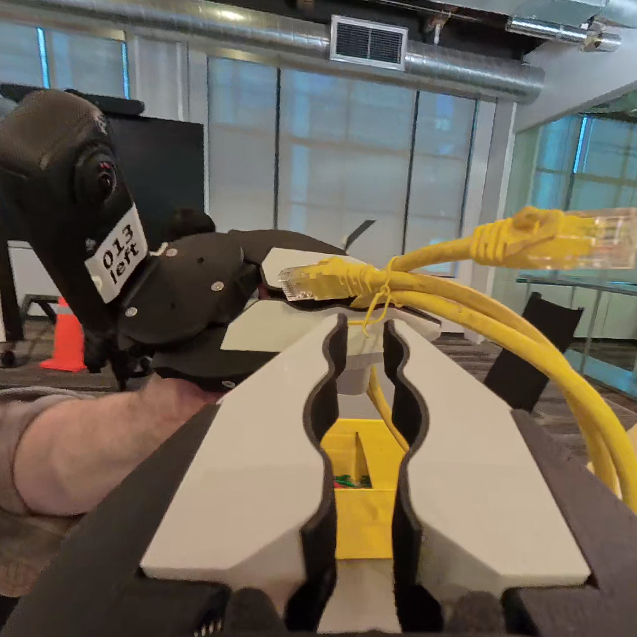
i need the depth for point (542, 583)
In centimetres, please. Leave out the unit.

5.6

Distance of point (635, 468) from the lens, in centimetres? Leave out the unit.

12.0

Point (256, 243) or point (18, 162): which one is farther away from the camera?

point (256, 243)

Pick the farther one: point (75, 147) or point (302, 93).

point (302, 93)

Length of the straight line joining point (542, 583) and point (75, 147), in centimetres? Leave out the unit.

18.9

the camera and point (51, 107) less than 30 cm apart? Write 1 for yes and 0 for no.

1

If you measured straight from point (635, 468) to point (302, 93) with a ruler, what would you get, in centimetres? Leave out the unit.

554.9

how far is point (51, 107) from point (256, 243) in real life
In centimetres, please. Leave out the unit.

9.4

